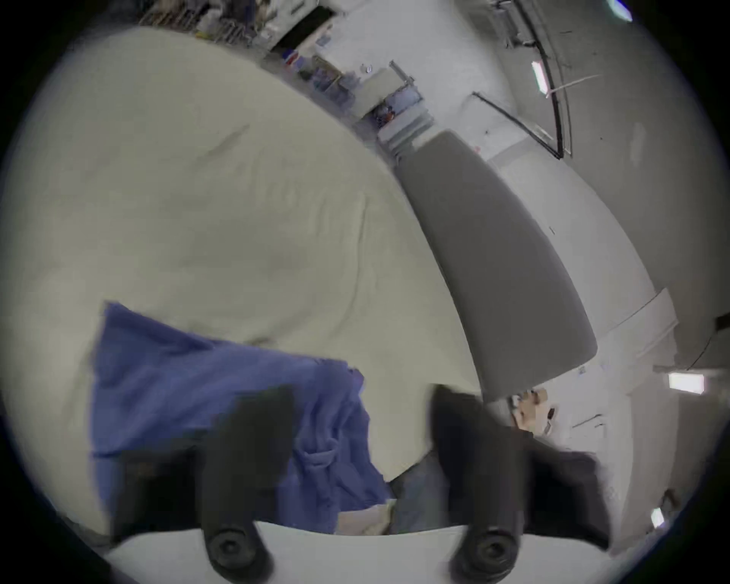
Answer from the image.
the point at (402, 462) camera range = 288 millimetres
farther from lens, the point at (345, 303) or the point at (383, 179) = the point at (383, 179)
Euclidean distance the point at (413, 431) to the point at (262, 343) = 316 millimetres
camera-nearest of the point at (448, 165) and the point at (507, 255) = the point at (507, 255)
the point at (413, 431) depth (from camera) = 348 millimetres
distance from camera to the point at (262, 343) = 227 millimetres
